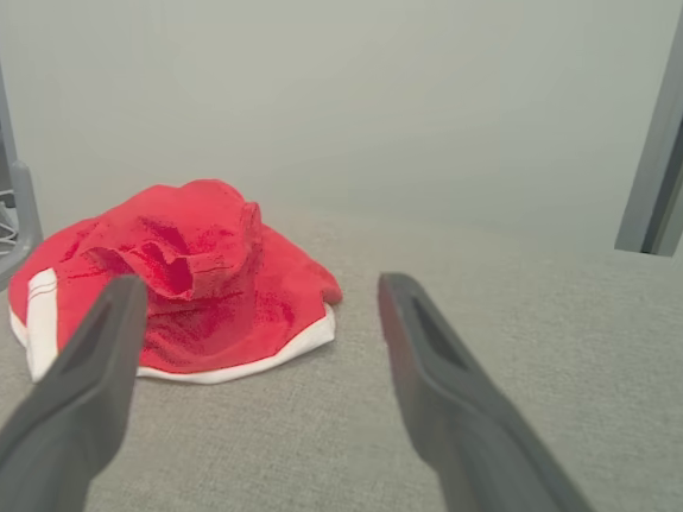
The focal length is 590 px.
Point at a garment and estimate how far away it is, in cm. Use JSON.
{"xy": [242, 292], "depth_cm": 32.9}
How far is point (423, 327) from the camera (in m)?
0.089
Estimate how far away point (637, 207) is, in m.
0.690
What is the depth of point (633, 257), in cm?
44.3
